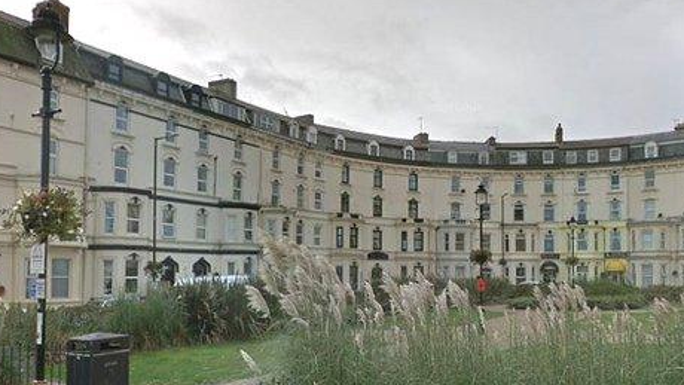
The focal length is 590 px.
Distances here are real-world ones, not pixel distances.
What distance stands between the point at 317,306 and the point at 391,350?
104 centimetres

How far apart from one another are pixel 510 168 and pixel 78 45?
3971 centimetres

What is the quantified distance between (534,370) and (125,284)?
3474cm

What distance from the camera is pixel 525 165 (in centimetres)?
6048

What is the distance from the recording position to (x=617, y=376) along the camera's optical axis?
3.78 meters

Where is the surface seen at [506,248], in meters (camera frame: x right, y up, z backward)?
(17.39, -5.89, -59.67)

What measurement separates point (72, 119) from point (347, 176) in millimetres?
26220

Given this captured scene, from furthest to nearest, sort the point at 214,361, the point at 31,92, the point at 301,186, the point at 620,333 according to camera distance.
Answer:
1. the point at 301,186
2. the point at 31,92
3. the point at 214,361
4. the point at 620,333

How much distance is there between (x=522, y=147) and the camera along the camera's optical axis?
6266 centimetres

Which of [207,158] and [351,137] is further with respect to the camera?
[351,137]

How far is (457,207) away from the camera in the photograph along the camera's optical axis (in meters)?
62.0

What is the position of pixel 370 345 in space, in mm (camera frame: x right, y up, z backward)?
(283, -1377, -5269)

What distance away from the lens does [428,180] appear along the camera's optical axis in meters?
62.3

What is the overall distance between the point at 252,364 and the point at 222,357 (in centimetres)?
1004

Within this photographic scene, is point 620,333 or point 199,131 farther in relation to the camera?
point 199,131

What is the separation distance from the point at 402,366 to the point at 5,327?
26.5 feet

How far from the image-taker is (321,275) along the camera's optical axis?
6140 mm

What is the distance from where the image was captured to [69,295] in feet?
112

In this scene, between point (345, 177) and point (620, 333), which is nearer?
point (620, 333)

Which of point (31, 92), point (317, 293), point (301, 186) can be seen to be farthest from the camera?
point (301, 186)

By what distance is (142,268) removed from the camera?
37.6 meters

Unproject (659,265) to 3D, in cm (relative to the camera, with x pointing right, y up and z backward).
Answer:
(3101, -696, -5187)

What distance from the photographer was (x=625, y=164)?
5503 centimetres
